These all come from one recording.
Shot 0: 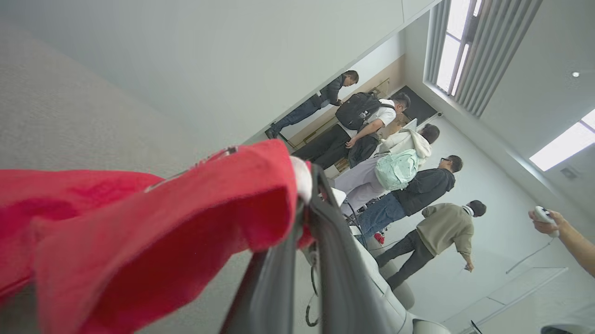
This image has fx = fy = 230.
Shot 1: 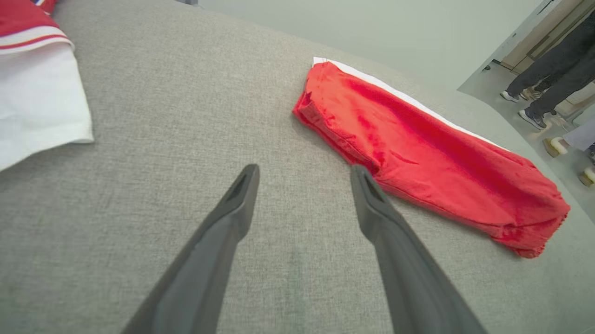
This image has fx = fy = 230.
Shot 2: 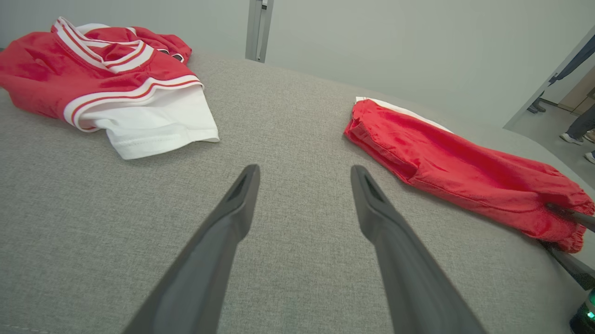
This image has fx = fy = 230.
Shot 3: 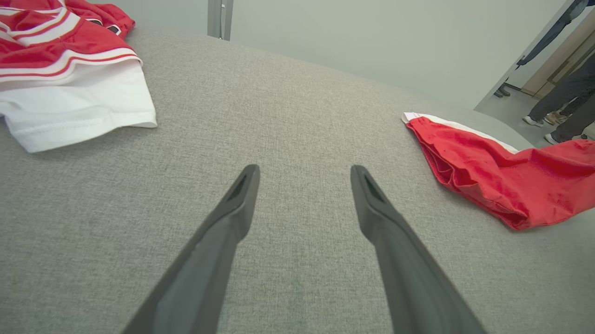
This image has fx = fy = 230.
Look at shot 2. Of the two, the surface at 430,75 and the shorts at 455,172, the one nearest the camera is the shorts at 455,172.
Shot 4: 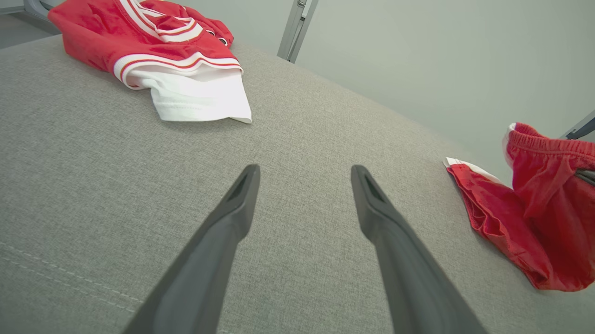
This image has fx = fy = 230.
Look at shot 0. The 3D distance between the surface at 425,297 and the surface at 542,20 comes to 10ft.
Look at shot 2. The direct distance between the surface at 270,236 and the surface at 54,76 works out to 1ft.
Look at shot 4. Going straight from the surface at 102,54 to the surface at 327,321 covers 1ft.
